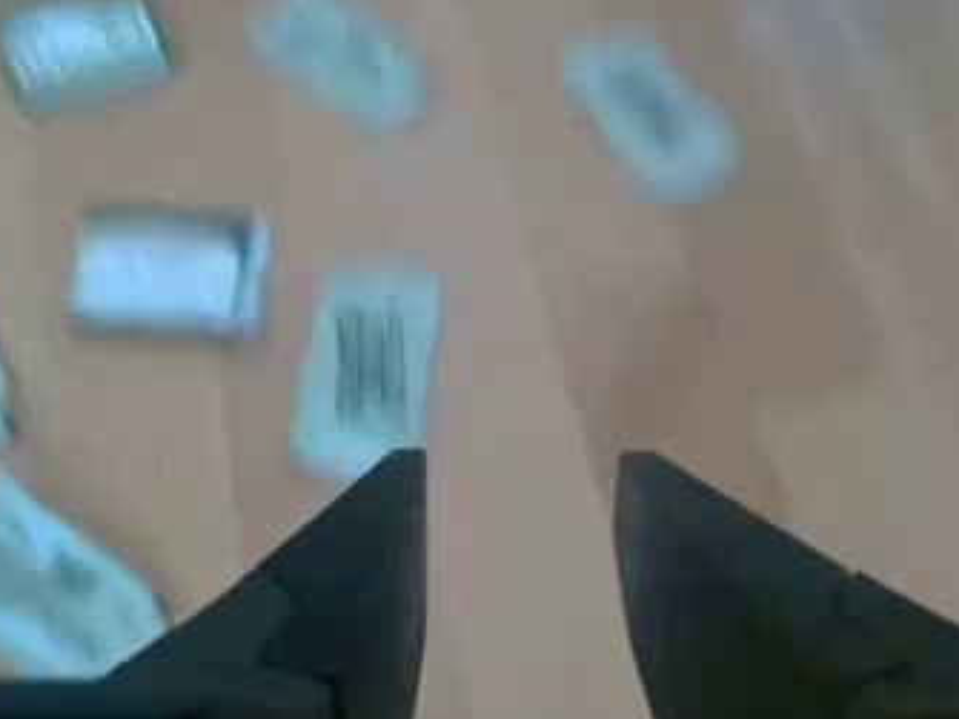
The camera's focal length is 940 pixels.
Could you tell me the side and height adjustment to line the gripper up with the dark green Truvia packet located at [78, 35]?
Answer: Left 12.1 cm and up 4.5 cm.
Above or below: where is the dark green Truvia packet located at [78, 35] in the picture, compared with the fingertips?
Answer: Above.
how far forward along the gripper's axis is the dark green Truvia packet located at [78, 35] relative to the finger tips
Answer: About 21.6 cm.
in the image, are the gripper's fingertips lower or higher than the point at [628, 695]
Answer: Higher.
